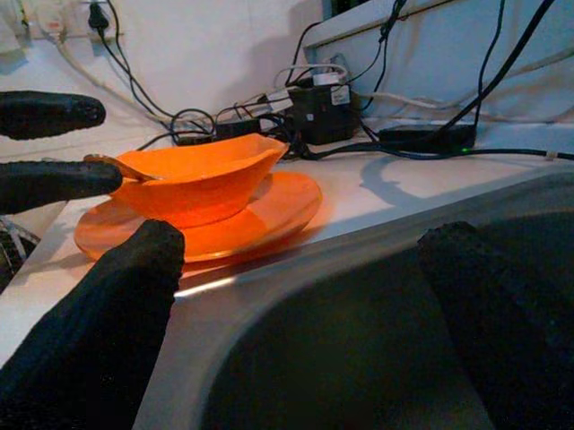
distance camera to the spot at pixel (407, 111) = 58 centimetres
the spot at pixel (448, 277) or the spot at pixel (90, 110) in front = The spot at pixel (448, 277)
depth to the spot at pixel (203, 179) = 25 centimetres
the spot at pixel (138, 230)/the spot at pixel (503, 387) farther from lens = The spot at pixel (138, 230)
